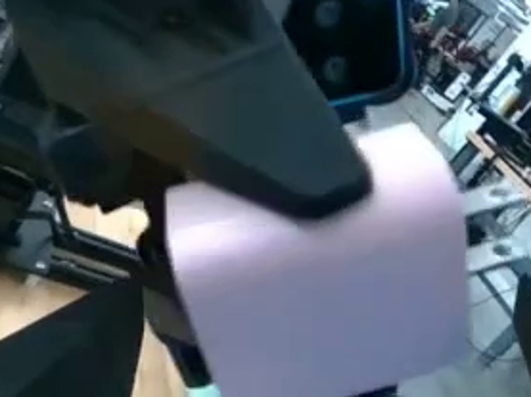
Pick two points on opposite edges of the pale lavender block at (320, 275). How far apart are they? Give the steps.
Real size ≈ 4.0 cm
Endpoints: (191, 312), (464, 235)
Apparent size = √((464 - 191)² + (312 - 235)²) = 284 px
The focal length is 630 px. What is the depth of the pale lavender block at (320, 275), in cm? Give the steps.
Depth = focal length · real size / apparent size = 630 · 4.0 / 284 = 8.9 cm
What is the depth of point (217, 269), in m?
0.087
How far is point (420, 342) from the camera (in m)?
0.095
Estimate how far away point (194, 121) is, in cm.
9.9
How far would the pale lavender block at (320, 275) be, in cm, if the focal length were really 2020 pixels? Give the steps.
Depth = focal length · real size / apparent size = 2020 · 4.0 / 284 = 28.5 cm
